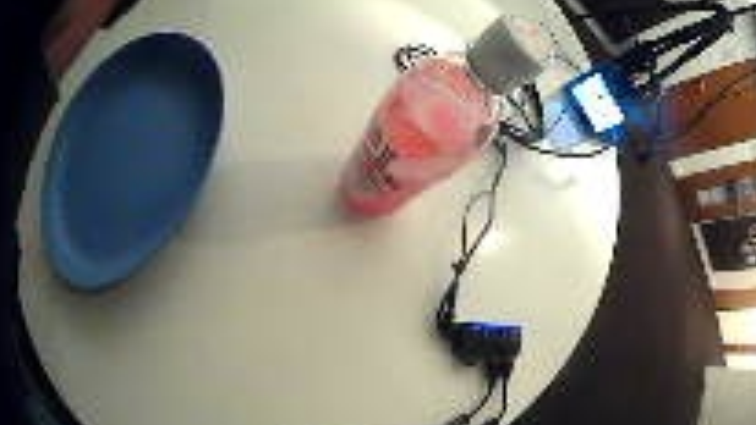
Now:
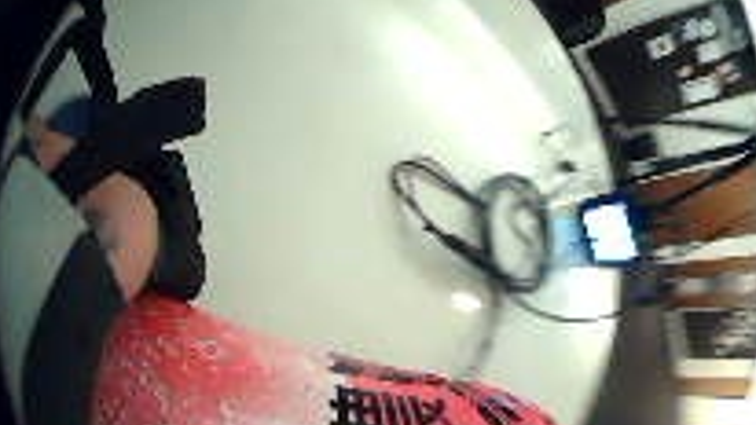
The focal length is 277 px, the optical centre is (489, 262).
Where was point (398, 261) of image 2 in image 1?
hidden
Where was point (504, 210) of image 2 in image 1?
hidden
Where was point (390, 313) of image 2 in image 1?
hidden
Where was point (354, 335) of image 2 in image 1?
hidden
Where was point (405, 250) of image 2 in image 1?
hidden
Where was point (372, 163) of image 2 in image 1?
[375, 47]
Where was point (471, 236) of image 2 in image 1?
hidden
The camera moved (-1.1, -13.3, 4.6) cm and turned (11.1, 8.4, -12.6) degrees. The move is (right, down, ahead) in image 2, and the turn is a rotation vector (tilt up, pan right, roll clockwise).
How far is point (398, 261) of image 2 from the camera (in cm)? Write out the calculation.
Same point in image 1: hidden, so can't triangulate
Estimated depth ≈ 25.3 cm
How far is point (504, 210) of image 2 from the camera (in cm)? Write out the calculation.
Same point in image 1: hidden, so can't triangulate
Estimated depth ≈ 37.3 cm
